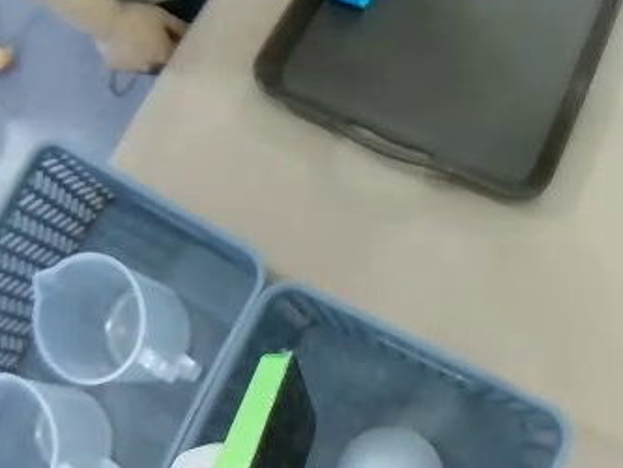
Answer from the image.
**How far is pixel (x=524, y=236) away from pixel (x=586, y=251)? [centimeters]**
5.6

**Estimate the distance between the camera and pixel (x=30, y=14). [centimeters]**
186.3

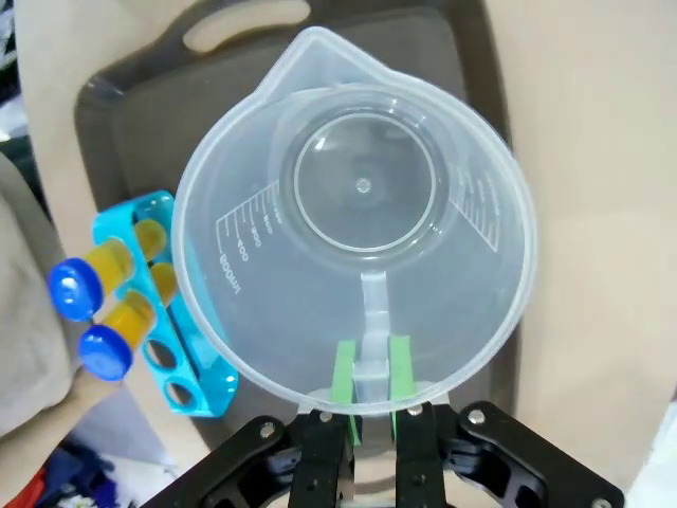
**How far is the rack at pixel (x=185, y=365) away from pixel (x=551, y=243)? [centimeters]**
27.5

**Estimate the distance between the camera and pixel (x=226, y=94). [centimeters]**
23.2

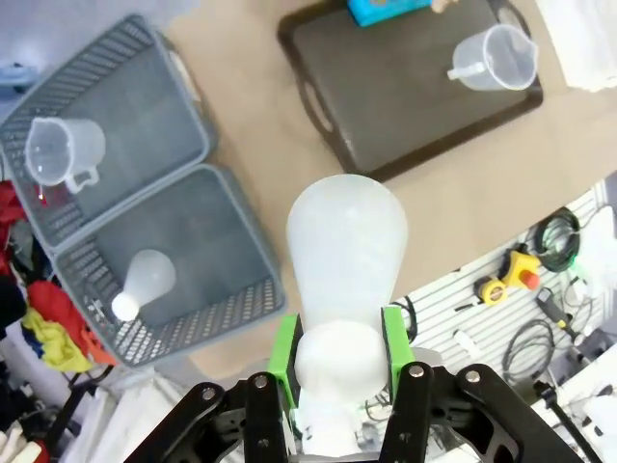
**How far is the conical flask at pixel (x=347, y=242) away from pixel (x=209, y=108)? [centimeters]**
41.4

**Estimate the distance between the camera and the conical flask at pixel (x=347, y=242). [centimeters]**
17.7

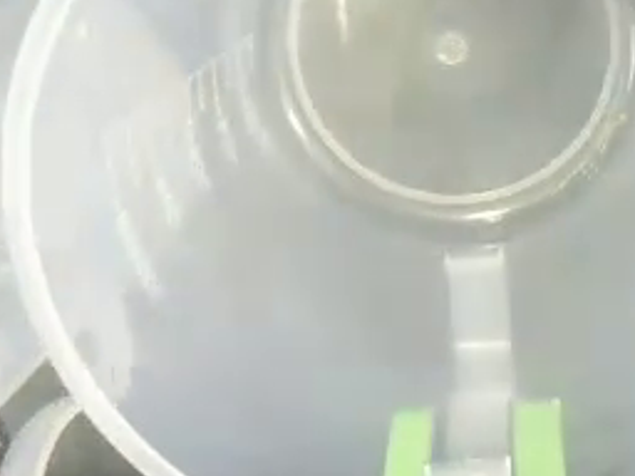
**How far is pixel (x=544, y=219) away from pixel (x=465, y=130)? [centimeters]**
2.8

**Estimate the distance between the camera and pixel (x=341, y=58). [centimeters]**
20.5

